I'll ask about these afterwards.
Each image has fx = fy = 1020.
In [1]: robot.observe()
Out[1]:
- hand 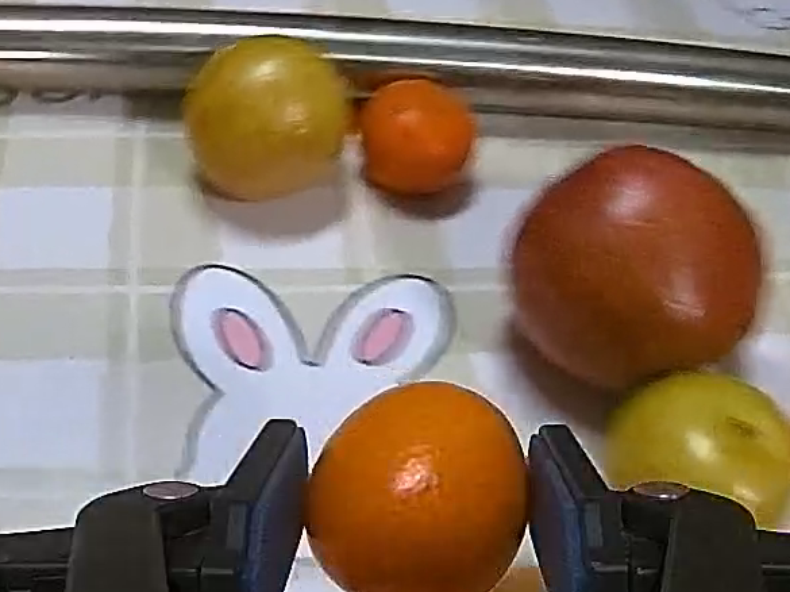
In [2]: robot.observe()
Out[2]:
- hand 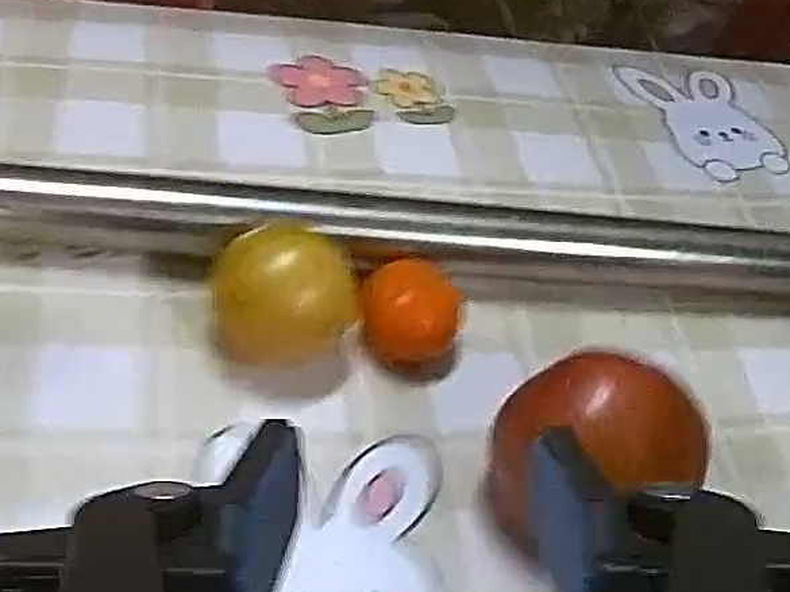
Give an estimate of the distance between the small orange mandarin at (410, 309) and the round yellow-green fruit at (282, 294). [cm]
4.7
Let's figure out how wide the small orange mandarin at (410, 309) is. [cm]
3.5
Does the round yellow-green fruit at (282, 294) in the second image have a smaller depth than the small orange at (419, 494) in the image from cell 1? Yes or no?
No.
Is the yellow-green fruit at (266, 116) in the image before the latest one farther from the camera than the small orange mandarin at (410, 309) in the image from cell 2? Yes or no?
No.
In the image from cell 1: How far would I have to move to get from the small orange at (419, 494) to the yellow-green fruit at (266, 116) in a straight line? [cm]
15.3
